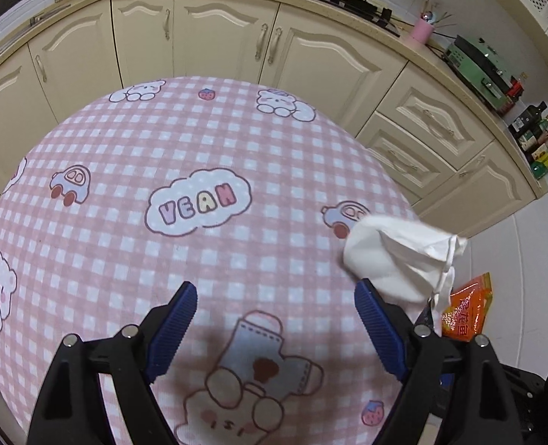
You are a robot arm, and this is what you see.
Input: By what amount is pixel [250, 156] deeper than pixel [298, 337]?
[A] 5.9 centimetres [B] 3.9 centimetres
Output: A
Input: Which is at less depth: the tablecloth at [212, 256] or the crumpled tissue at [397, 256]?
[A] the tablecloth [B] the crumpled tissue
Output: B
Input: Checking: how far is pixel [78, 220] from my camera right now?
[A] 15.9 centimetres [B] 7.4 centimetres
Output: A
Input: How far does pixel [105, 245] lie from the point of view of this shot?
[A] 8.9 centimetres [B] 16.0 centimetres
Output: B
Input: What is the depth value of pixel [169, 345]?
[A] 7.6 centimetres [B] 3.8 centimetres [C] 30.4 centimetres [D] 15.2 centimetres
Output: A
